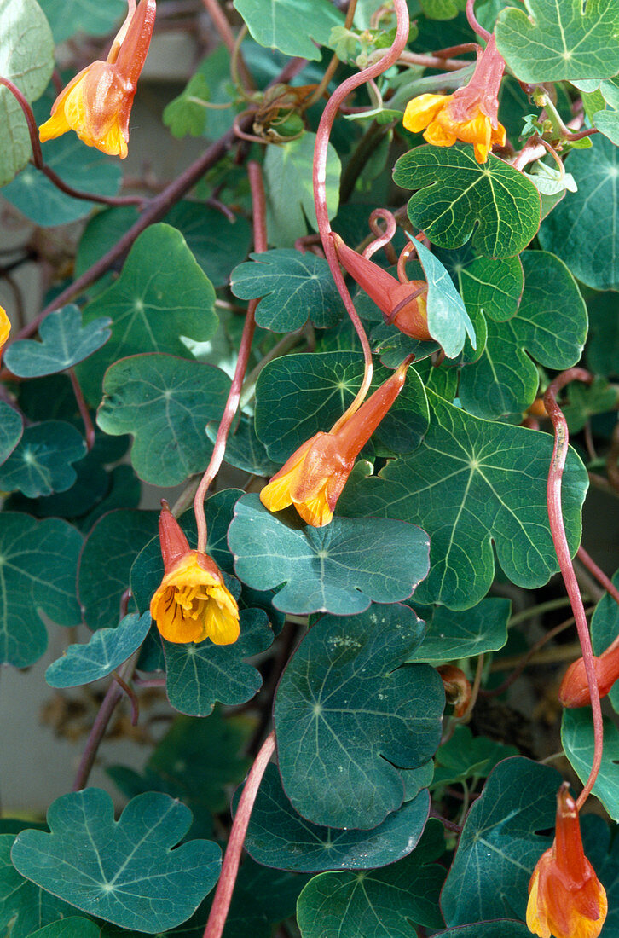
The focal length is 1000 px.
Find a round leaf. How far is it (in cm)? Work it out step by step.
Location: (355, 718)
Endpoints: (330, 825), (383, 607)
Span in the image = √((383 − 330)² + (825 − 607)²) = 224 px
True span ≈ 4.0 cm
Depth = focal length × true span ÷ span in the image = 1000 × 4.0 ÷ 224 = 17.9 cm
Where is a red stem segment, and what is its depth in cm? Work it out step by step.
Location: (566, 559)
Endpoints: (555, 379), (581, 807)
Span in the image = √((581 − 555)² + (807 − 379)²) = 429 px
True span ≈ 7.6 cm
Depth = focal length × true span ÷ span in the image = 1000 × 7.6 ÷ 429 = 17.7 cm
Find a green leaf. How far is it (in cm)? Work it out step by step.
Location: (474, 503)
Endpoints: (352, 475), (579, 529)
Span in the image = √((579 − 352)² + (529 − 475)²) = 233 px
True span ≈ 4.5 cm
Depth = focal length × true span ÷ span in the image = 1000 × 4.5 ÷ 233 = 19.3 cm
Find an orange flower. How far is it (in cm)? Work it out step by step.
Location: (329, 460)
Endpoints: (279, 510), (410, 360)
Span in the image = √((410 − 279)² + (510 − 360)²) = 199 px
True span ≈ 3.4 cm
Depth = focal length × true span ÷ span in the image = 1000 × 3.4 ÷ 199 = 17.1 cm
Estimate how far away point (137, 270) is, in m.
0.228
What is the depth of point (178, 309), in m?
0.224
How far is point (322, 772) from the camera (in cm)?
17.8
